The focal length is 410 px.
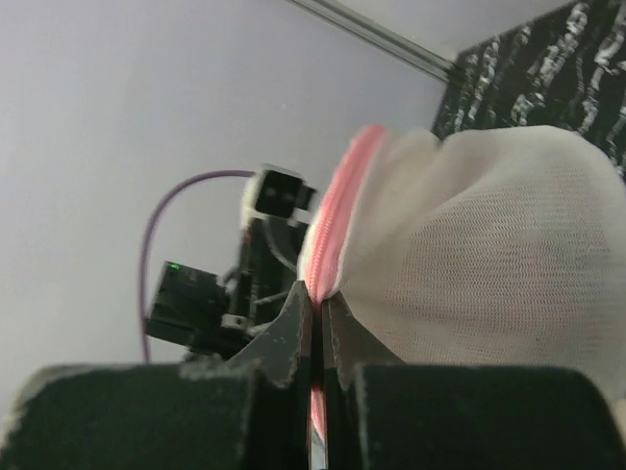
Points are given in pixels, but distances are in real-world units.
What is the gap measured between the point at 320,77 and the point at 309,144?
12.6 cm

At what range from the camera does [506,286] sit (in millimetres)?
144

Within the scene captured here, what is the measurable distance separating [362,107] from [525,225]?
27.55 inches

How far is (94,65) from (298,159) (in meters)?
0.374

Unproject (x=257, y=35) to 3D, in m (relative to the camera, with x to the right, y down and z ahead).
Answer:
(-0.098, -0.355, 0.728)

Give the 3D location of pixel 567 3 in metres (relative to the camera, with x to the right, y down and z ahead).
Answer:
(0.348, -0.317, 0.546)

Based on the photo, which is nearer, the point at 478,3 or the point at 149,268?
the point at 478,3

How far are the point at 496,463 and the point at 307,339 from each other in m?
0.067

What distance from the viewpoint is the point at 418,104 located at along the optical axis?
83.2cm

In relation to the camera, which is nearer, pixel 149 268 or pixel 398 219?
pixel 398 219

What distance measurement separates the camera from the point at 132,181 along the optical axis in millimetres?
710

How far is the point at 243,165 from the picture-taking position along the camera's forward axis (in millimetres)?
757

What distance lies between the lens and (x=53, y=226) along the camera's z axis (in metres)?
0.687

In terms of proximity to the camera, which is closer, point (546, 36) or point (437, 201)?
point (437, 201)

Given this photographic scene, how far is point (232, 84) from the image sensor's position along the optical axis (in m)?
0.729

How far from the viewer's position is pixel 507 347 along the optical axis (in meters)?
0.143

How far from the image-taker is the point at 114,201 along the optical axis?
2.318 ft

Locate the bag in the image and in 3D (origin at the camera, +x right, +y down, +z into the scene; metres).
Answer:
(484, 264), at (0.062, 0.010, 0.145)
